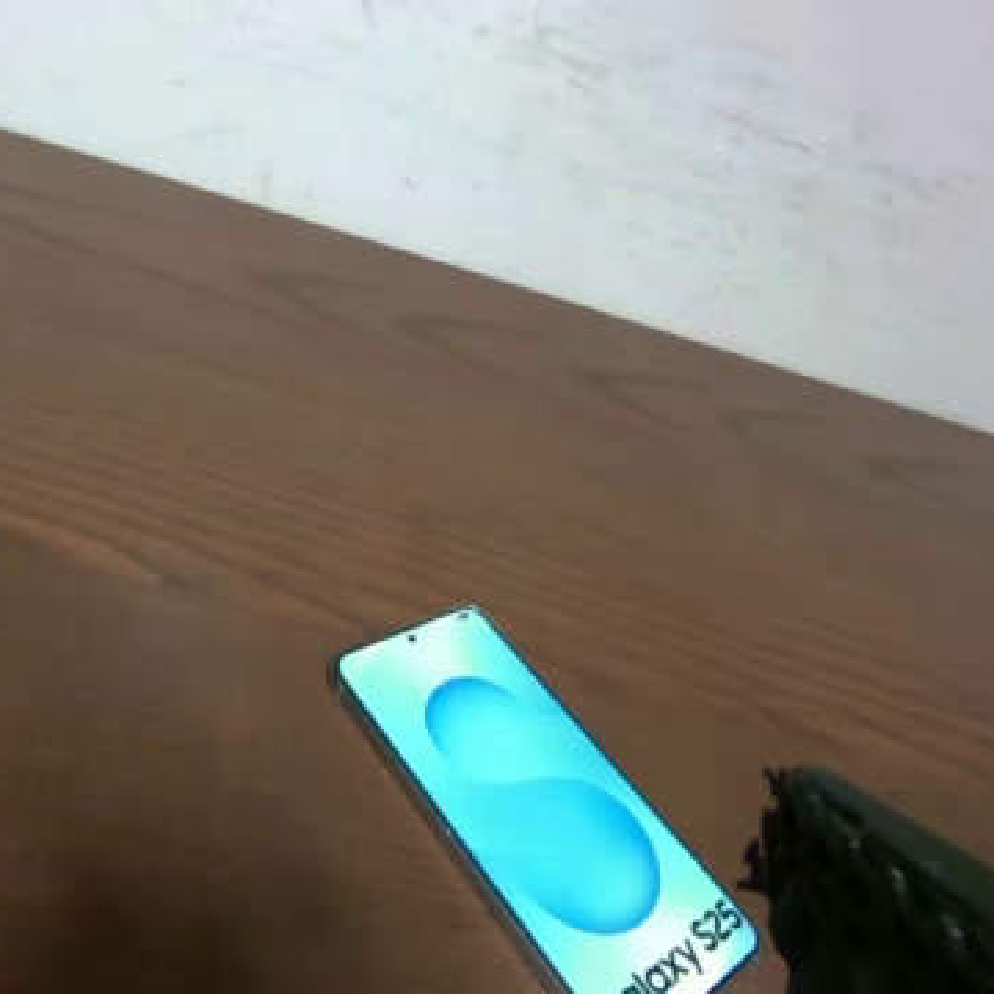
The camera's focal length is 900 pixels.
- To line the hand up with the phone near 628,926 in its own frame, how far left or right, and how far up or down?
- Move the gripper 8 centimetres to the right and 15 centimetres down.
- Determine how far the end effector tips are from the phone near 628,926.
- The gap is 20 centimetres.
